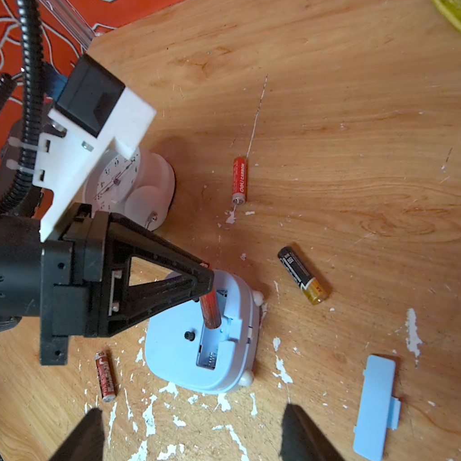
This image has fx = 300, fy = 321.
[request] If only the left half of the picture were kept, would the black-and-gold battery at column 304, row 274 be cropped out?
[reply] Yes.
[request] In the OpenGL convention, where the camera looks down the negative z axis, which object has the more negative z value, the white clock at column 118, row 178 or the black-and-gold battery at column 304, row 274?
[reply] The white clock.
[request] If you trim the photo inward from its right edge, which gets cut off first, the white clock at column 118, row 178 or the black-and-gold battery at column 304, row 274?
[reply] The black-and-gold battery.
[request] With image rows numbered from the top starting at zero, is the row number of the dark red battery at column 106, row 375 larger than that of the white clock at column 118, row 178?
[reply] Yes.
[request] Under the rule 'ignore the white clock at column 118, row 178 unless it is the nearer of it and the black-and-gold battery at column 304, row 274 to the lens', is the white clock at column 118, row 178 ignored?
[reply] Yes.
